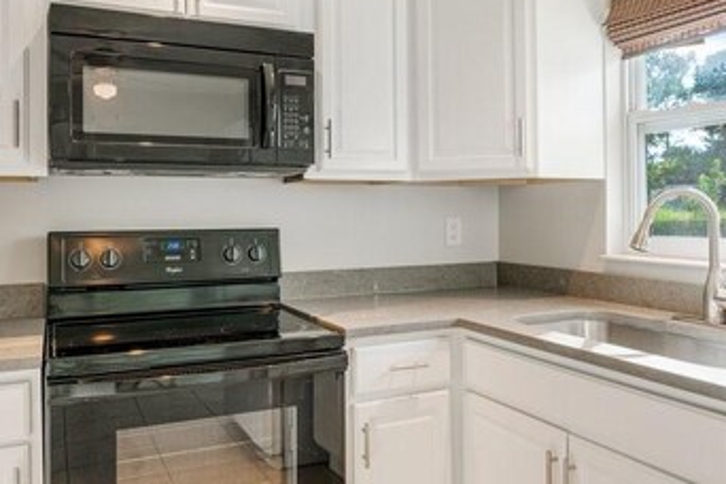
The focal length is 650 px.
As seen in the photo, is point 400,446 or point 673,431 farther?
point 400,446

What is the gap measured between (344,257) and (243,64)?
2.84 ft

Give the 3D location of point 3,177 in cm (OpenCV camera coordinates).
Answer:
(-99, -18, 178)

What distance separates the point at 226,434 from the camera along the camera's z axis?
1.70 metres

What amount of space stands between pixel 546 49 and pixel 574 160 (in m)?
0.38

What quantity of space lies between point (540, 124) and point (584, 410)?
0.98 meters

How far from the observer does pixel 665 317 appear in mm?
1958

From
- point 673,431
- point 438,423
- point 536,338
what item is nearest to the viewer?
point 673,431

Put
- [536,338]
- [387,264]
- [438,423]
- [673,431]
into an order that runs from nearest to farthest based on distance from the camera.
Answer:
[673,431] < [536,338] < [438,423] < [387,264]

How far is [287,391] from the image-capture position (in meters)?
1.78

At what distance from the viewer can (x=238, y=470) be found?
1725 mm

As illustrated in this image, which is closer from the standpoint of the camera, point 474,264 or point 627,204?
point 627,204

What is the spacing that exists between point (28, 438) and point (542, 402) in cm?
126

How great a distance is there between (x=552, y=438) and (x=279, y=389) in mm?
722

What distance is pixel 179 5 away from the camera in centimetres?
191

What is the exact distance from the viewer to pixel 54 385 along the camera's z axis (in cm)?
151

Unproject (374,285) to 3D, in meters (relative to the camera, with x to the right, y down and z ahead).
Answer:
(0.04, 0.17, 2.54)

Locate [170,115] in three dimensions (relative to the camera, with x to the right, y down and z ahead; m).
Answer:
(-0.56, -0.37, 1.87)

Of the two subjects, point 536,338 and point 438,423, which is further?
point 438,423

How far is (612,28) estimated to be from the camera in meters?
2.23

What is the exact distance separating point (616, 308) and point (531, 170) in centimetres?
53

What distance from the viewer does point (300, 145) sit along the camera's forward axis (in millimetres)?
2016

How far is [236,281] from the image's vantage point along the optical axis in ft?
7.29
